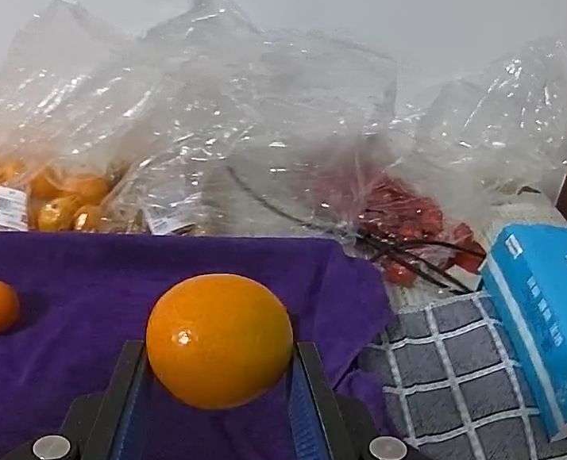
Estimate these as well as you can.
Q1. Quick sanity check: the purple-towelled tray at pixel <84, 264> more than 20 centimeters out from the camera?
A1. Yes

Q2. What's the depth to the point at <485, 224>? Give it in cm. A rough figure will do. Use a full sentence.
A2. The distance from the camera to the point at <485, 224> is 45 centimeters.

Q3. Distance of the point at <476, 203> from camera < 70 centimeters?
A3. Yes

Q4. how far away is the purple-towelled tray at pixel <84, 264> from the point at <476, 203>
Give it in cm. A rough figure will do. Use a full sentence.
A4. A string stretched from the point at <476, 203> to the purple-towelled tray at pixel <84, 264> would measure 36 centimeters.

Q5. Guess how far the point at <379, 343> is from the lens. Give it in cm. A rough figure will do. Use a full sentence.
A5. The camera is separated from the point at <379, 343> by 34 centimeters.

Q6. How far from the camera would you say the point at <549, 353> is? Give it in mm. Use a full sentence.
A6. The point at <549, 353> appears at a camera distance of 285 millimeters.

